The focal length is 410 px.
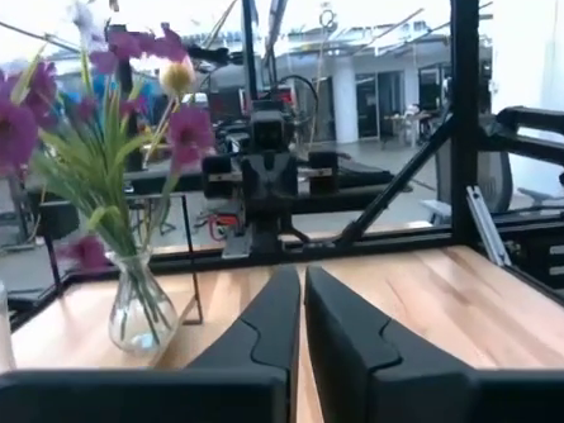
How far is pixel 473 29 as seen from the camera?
27.58 inches

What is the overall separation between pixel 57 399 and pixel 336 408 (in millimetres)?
55

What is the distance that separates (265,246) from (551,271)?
1.960 ft

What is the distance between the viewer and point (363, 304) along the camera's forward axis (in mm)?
82

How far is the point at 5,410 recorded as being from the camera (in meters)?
0.034

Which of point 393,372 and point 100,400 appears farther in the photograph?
point 393,372

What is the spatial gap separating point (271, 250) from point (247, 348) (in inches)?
27.20

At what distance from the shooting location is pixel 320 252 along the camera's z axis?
0.778m

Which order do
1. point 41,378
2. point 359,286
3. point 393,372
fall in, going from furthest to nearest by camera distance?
point 359,286 > point 393,372 > point 41,378

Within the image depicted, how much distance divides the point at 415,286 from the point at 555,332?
0.616 feet

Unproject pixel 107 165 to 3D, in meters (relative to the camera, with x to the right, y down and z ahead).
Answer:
(-0.177, -0.047, 0.406)

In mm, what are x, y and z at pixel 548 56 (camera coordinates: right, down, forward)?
(2221, -1298, 3497)

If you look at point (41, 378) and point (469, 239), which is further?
point (469, 239)

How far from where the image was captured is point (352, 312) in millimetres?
78

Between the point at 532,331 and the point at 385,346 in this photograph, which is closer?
the point at 385,346

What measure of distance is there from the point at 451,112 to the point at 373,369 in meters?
0.772

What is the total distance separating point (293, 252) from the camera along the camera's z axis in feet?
2.528

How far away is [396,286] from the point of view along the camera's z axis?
639 mm

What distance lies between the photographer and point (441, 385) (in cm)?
4.1

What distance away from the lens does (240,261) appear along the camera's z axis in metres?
0.761

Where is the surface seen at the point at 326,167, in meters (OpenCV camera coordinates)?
(0.061, -0.061, 0.578)

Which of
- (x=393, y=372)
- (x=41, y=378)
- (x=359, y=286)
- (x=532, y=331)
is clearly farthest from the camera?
(x=359, y=286)

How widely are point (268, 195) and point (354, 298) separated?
0.471 meters
